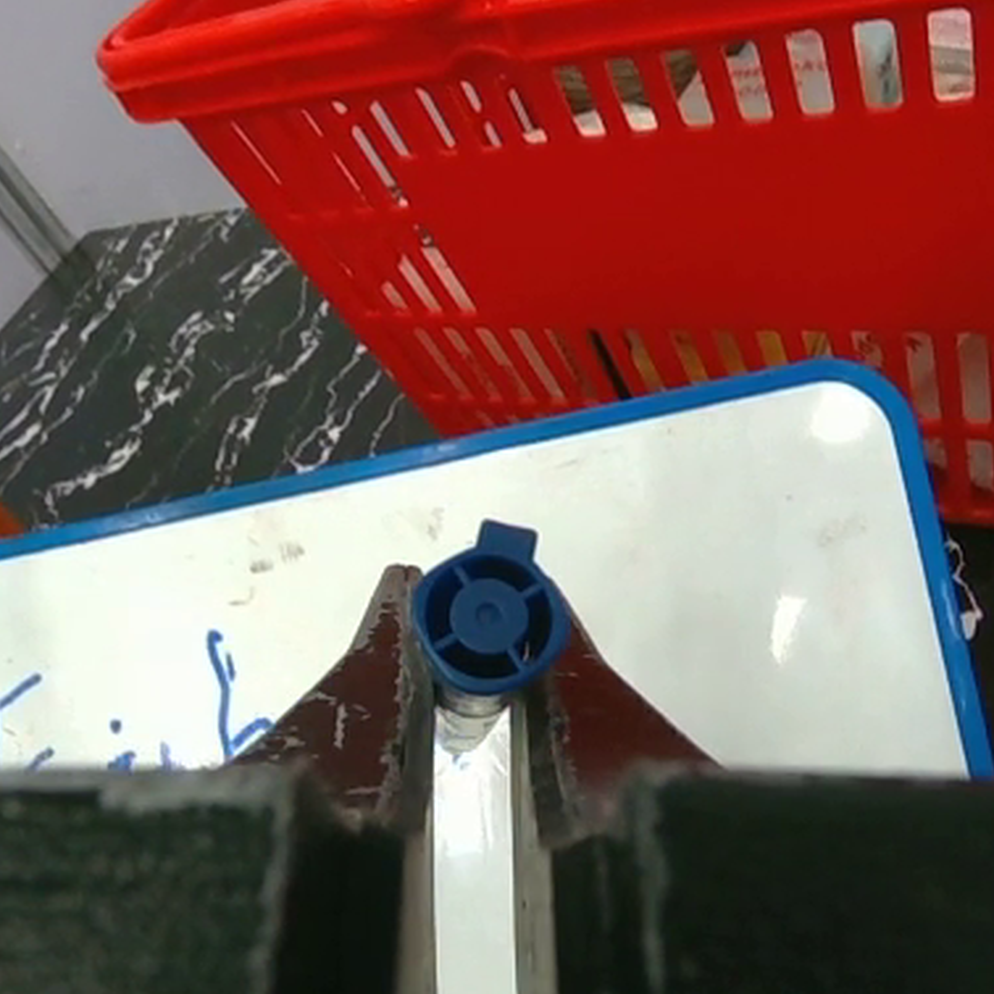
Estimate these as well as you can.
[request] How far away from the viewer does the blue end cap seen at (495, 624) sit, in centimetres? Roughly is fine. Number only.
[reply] 10
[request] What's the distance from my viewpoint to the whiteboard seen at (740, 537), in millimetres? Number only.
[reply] 249
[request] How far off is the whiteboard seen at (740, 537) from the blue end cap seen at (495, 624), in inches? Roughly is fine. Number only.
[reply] 6
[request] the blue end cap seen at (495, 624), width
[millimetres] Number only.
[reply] 14
